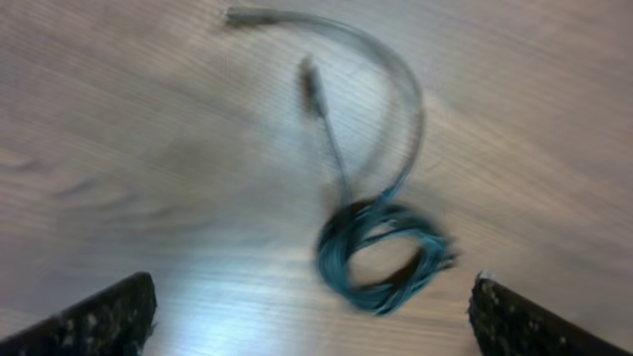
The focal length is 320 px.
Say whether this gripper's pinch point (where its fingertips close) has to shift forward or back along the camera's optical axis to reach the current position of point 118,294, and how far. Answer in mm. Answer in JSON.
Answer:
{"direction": "back", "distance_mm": 17}

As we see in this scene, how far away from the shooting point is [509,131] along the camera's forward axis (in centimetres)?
30.0

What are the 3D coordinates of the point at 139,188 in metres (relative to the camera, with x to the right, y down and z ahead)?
(-0.137, 0.008, 0.247)

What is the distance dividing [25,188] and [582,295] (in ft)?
1.75

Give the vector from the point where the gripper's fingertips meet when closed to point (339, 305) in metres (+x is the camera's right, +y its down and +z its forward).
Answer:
(0.021, 0.083, 0.201)

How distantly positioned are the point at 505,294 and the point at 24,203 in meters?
0.30

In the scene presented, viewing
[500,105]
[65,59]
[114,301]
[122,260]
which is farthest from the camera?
[500,105]

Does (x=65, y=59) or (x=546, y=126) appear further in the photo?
(x=546, y=126)

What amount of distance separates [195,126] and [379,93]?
151 mm

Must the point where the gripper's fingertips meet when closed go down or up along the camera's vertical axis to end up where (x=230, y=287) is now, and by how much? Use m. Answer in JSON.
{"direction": "down", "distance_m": 0.059}

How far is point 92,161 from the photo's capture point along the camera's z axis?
0.781ft

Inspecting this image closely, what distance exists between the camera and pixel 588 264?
0.34 metres

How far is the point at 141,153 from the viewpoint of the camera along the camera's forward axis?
0.24 m

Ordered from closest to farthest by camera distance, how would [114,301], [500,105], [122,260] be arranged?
[114,301] → [122,260] → [500,105]

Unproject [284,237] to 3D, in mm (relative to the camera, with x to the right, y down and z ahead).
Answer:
(-28, 51, 275)

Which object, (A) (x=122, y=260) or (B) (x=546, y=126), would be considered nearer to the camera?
(A) (x=122, y=260)

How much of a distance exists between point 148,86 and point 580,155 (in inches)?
15.78

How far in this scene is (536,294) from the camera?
1.109 feet

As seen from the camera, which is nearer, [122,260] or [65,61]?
[65,61]

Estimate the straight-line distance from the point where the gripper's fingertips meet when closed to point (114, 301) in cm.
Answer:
5.1

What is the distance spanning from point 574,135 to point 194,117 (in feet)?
1.17

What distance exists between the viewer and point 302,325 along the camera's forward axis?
0.958 ft

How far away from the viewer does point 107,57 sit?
22.9 cm

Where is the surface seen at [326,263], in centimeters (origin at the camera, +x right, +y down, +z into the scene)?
(0.8, 7.6, 28.6)

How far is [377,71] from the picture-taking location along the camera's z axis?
267mm

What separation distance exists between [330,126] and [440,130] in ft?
0.33

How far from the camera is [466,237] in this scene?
0.31 meters
